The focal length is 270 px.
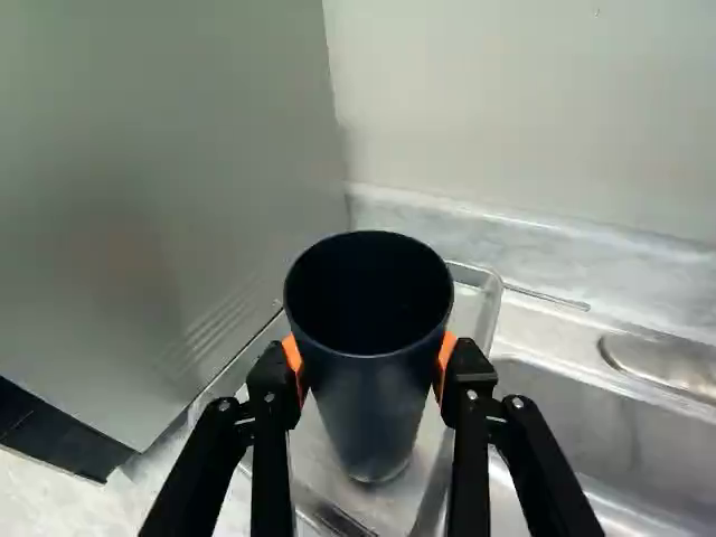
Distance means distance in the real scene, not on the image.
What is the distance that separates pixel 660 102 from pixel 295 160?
1.160 ft

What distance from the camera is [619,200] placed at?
0.30m

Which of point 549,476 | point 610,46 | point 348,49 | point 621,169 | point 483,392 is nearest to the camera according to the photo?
point 549,476

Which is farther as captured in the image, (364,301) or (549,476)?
(364,301)

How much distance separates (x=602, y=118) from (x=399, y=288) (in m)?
0.30

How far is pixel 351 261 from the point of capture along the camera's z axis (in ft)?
0.46

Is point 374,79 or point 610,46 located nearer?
point 610,46

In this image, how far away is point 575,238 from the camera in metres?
0.32

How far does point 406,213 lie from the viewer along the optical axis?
40.2 centimetres

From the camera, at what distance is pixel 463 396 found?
120 millimetres

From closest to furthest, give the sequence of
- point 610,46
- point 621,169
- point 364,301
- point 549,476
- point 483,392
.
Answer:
point 549,476 → point 483,392 → point 364,301 → point 610,46 → point 621,169

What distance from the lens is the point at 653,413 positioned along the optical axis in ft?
0.85

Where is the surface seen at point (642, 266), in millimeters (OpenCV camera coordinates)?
(318, -16, 303)

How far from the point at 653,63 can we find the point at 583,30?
6.8 cm

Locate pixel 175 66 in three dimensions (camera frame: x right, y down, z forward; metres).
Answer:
(-0.122, -0.135, 0.165)

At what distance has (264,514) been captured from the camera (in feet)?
0.27

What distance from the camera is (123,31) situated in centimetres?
13.9

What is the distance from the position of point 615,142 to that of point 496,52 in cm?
15.5

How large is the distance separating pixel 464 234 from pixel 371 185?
6.51 inches

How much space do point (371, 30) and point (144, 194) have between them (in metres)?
0.31

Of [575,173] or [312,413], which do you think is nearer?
[312,413]

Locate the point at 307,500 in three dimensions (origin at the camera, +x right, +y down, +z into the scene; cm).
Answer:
(-4.9, 17.8, 21.5)

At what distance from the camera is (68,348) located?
6.15 inches
